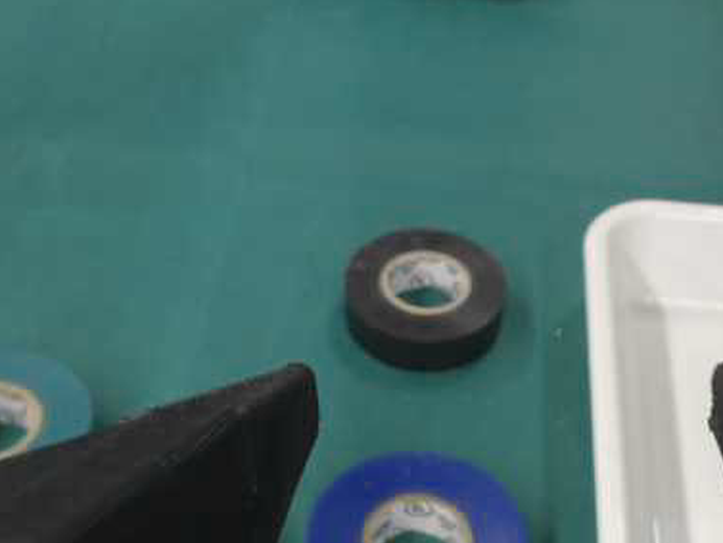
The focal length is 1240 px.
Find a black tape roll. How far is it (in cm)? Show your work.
Location: (422, 288)
Edges: (346, 300), (505, 300)
Apparent size = 505 - 346 = 159 px
Real size: about 6.3 cm
Distance from the camera = focal length * real size / apparent size = 1240 * 6.3 / 159 = 49.1 cm
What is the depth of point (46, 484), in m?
0.103
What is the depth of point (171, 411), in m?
0.127
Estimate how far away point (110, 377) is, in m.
0.468
